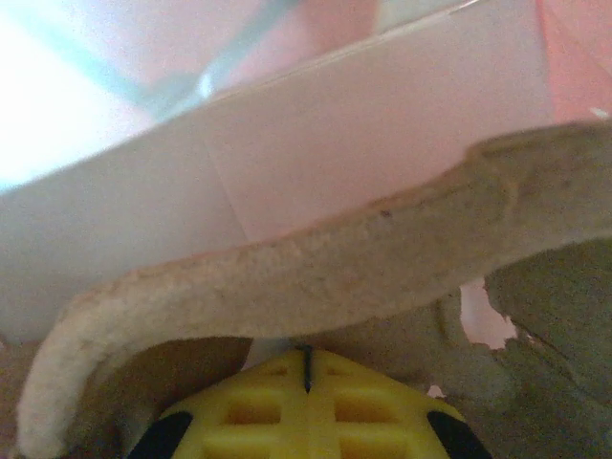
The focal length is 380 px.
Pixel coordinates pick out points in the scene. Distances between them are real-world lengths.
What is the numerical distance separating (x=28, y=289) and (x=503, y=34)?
0.118 metres

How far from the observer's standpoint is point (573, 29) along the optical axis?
0.079 meters

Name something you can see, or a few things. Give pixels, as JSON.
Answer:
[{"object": "beige pulp cup carrier", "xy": [316, 278]}]

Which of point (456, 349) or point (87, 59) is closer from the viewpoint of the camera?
point (87, 59)

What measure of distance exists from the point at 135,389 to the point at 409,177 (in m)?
0.071

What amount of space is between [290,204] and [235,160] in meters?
0.016

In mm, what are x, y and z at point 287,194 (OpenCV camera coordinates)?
(-3, -8, 85)

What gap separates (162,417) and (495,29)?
0.097 metres

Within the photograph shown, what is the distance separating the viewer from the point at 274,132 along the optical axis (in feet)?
0.263

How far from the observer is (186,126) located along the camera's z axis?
7.7cm

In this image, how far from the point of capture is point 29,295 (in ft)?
0.283

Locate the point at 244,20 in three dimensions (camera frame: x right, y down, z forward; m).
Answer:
(-0.011, -0.040, 0.071)

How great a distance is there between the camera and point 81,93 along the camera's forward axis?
7.2cm

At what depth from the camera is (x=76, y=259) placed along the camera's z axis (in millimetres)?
84

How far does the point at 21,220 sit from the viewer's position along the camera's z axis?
0.262 ft

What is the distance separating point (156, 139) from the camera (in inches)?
3.02
